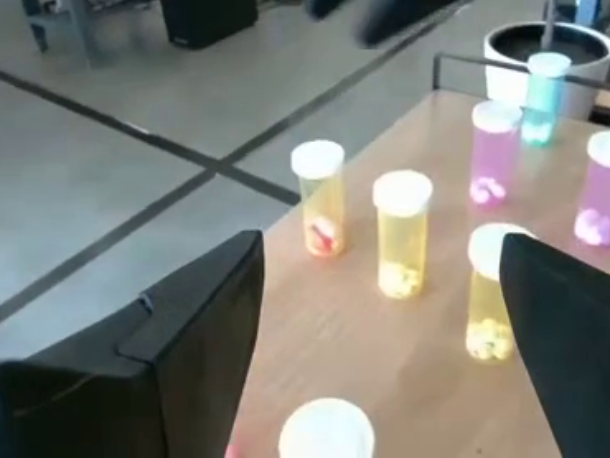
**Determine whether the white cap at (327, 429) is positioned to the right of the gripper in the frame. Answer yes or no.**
No.

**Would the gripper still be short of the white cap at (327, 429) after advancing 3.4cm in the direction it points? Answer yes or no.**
No.

